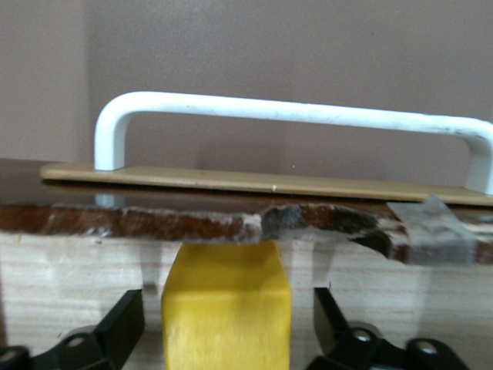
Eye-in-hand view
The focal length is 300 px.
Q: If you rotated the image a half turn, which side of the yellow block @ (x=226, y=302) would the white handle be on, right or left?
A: left
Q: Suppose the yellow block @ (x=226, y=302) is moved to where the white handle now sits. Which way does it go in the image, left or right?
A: right
